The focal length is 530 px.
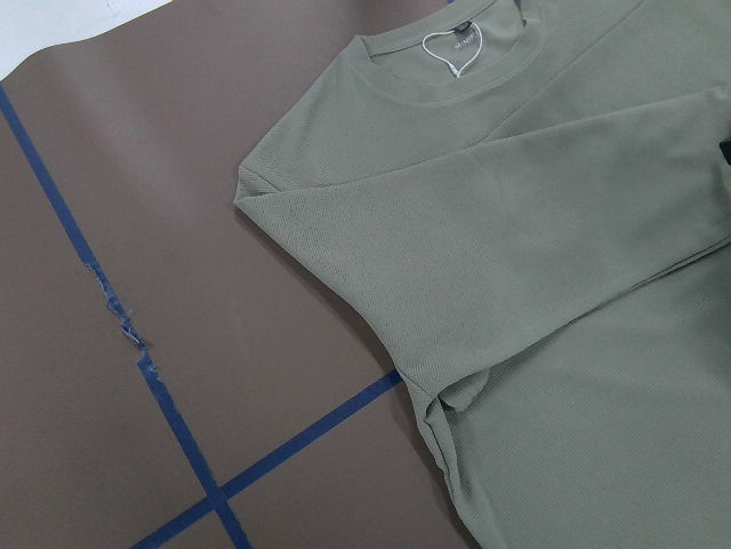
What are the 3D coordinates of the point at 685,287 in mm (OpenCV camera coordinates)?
(253, 8, 419)

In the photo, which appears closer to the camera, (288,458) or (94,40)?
(288,458)

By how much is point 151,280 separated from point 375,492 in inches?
8.97

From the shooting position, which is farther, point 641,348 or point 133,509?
point 641,348

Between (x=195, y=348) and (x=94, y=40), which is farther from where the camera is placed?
(x=94, y=40)

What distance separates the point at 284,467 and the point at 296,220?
0.185 metres

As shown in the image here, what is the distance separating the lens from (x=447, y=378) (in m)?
0.377

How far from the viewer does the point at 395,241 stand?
0.423 meters

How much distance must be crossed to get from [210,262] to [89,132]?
0.528 feet

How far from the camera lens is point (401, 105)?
0.465m

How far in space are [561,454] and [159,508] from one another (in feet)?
0.916

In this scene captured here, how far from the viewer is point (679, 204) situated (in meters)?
0.439

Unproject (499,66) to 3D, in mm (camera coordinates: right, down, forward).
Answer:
(121, -191, 483)

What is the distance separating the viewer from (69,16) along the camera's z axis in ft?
2.022

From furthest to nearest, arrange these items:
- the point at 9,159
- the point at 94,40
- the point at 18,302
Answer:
the point at 94,40
the point at 9,159
the point at 18,302

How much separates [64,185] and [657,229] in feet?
1.584

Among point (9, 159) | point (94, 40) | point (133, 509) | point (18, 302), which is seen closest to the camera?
point (133, 509)

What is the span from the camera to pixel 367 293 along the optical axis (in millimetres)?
406

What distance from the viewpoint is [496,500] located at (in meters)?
0.365

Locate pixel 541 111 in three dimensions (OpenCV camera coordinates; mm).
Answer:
(155, -146, 468)

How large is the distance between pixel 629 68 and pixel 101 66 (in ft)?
1.565

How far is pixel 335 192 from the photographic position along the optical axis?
43.5 cm

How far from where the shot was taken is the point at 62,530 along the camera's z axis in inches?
13.78
